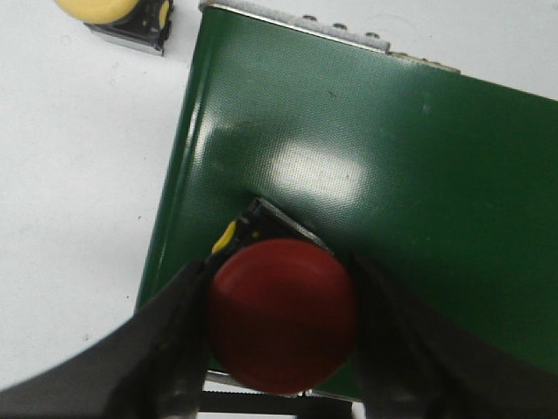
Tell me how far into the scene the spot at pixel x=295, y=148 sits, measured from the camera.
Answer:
About 0.184 metres from the camera.
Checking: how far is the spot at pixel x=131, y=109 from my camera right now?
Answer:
Its depth is about 0.244 metres.
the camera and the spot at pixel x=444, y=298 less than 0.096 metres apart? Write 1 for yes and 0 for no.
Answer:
0
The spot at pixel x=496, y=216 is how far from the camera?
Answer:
Roughly 0.193 metres from the viewpoint.
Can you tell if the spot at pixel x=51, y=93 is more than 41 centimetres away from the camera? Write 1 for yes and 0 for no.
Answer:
0
